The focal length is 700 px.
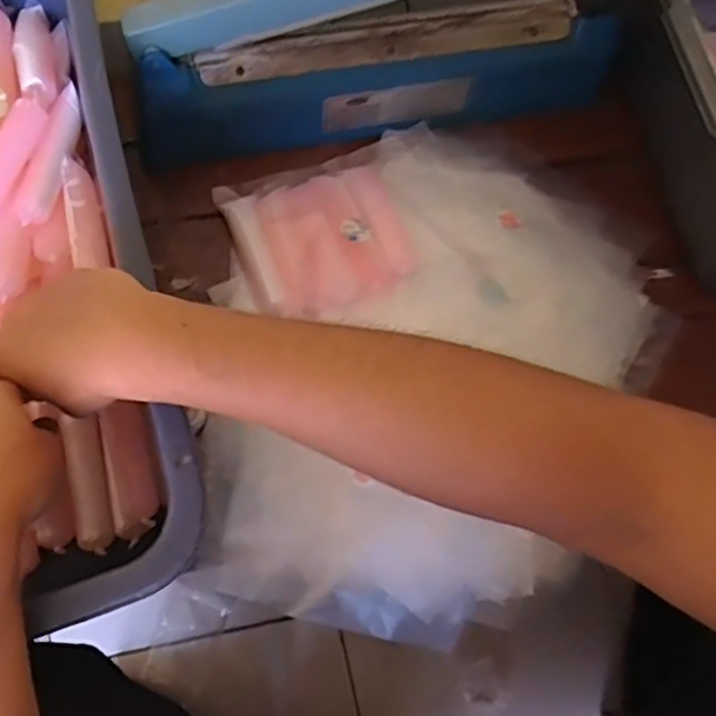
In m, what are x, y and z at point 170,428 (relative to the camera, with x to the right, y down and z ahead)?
(-0.099, 0.037, 0.358)

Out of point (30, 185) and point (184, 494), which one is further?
point (30, 185)

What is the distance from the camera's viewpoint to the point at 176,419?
0.359 meters

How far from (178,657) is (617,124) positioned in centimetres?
67.3

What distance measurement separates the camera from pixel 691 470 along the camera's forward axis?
276mm

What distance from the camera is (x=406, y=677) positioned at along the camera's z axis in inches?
29.40

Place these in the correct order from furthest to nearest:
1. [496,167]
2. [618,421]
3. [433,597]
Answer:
[496,167]
[433,597]
[618,421]

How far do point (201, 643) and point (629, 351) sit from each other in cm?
51.2

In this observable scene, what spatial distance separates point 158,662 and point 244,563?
33.0 cm

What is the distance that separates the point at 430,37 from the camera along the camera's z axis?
1.853 feet

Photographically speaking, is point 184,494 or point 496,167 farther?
point 496,167

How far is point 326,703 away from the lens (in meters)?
0.727

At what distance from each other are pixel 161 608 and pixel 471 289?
0.472 m

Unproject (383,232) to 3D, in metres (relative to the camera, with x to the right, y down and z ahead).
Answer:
(0.018, -0.099, 0.554)

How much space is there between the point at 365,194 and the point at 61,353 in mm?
308

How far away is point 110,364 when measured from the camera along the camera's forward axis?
12.95 inches

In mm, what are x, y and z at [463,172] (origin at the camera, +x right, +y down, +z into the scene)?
(87, -156, 601)

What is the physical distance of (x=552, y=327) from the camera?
1.765 feet

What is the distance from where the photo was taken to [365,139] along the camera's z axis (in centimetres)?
60.4

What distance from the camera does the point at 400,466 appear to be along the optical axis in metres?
0.314

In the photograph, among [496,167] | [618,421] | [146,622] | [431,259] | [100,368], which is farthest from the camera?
[146,622]

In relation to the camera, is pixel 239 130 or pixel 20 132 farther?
pixel 239 130

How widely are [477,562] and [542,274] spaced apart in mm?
226
